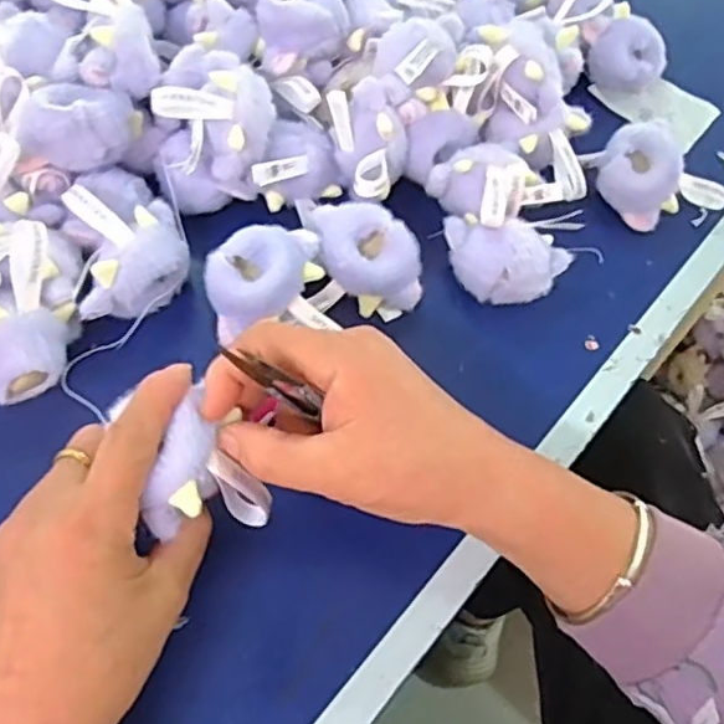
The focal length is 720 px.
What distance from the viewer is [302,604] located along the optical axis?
36.5cm

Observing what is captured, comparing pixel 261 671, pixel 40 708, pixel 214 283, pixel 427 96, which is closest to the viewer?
pixel 40 708

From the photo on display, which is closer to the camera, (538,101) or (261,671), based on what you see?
(261,671)

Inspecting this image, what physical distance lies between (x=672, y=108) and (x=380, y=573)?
401 mm

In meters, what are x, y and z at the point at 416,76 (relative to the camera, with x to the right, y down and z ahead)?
(0.032, -0.167, 0.418)

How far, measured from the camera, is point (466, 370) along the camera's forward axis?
414 mm

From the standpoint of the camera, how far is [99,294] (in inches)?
15.44

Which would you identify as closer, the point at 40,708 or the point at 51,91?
the point at 40,708

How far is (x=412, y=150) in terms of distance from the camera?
1.468 ft

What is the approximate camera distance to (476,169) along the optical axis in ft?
1.417

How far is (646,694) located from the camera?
0.341 meters

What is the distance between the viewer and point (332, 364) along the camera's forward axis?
296 millimetres

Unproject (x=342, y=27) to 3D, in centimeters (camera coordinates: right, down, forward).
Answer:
(-1.2, -21.0, 44.9)

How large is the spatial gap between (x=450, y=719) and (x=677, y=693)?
552 mm

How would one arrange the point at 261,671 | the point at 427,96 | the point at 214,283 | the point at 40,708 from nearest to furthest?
the point at 40,708
the point at 261,671
the point at 214,283
the point at 427,96

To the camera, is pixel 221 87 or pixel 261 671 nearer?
pixel 261 671

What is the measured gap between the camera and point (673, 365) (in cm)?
97.5

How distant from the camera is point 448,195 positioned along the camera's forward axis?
1.454ft

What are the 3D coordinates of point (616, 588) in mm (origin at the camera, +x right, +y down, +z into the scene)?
(111, 98, 318)

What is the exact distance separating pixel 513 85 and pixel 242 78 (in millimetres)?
168

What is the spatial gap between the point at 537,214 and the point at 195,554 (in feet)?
0.979

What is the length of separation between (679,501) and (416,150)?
26.5 centimetres

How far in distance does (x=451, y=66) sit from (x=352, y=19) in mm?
73
